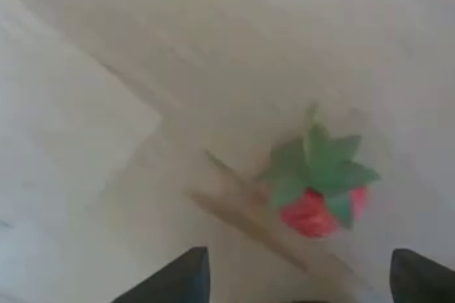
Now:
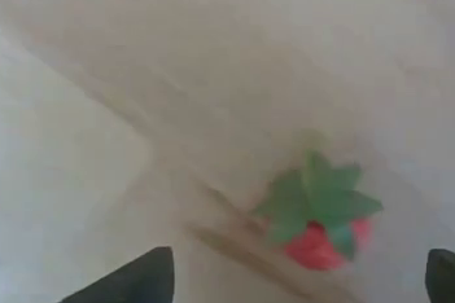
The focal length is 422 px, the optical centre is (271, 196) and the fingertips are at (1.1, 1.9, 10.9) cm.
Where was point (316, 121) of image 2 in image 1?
[316, 93]
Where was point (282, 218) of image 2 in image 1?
[282, 186]
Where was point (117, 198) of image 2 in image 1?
[123, 166]
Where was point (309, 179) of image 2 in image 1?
[309, 149]
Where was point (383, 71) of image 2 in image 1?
[381, 46]
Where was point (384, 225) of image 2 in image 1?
[381, 195]
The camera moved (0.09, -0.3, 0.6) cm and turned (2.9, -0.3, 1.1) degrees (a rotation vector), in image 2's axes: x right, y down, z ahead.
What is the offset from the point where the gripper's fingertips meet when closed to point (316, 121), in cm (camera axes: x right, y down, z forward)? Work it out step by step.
Same point in image 1: (316, 93)
Lens distortion: small
Corrected for the turn = (316, 93) rotated by (-2.9, 0.3, -1.1) degrees = (316, 114)
Parallax in y = 114 − 121 = -7 px, too small to triangulate
Depth ≈ 13.1 cm
Right of the camera = (x − centre x) × depth / focal length = (316 − 271) × 13.1 / 422 = 1.4 cm
Down from the camera = (y − centre y) × depth / focal length = (121 − 196) × 13.1 / 422 = -2.3 cm
Offset = (right, down, depth) − fingertips = (1.4, -2.3, 13.1) − (1.1, 1.9, 10.9) = (0.3, -4.2, 2.2) cm
Between the fingers? no
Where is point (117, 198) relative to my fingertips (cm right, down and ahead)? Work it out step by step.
Same point in image 1: (123, 166)
Lens distortion: small
Corrected for the turn = (123, 166) rotated by (-2.9, 0.3, -1.1) degrees = (125, 190)
Parallax in x = 125 − 117 = 8 px, too small to triangulate
Depth ≈ 13.2 cm
Right of the camera = (x − centre x) × depth / focal length = (117 − 271) × 13.2 / 422 = -4.8 cm
Down from the camera = (y − centre y) × depth / focal length = (198 − 196) × 13.2 / 422 = 0.1 cm
Offset = (right, down, depth) − fingertips = (-4.8, 0.1, 13.2) − (1.1, 1.9, 10.9) = (-5.9, -1.8, 2.3) cm
Between the fingers? no
